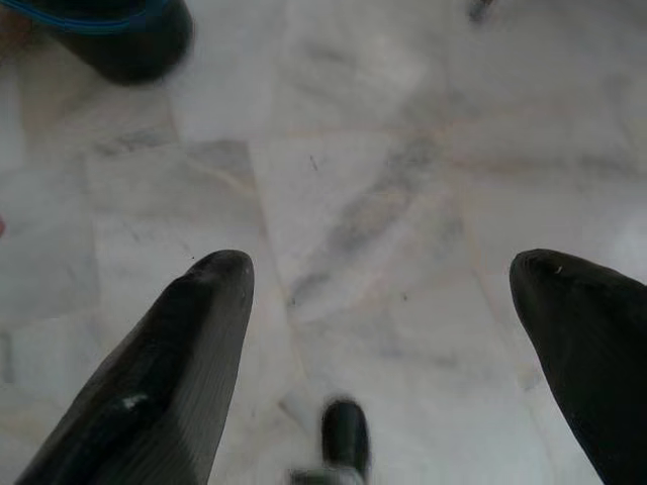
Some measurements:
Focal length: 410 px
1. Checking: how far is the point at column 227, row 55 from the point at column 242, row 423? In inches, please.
28.1 inches
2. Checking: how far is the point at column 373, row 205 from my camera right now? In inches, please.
28.7 inches
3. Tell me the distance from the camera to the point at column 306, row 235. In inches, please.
28.6 inches
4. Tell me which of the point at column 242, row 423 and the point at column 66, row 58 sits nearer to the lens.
the point at column 242, row 423
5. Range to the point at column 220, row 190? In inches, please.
30.4 inches
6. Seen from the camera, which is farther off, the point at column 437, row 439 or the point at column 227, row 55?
the point at column 227, row 55
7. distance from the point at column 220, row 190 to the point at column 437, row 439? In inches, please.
22.4 inches
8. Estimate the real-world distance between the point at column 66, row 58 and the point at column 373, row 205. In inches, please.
29.1 inches
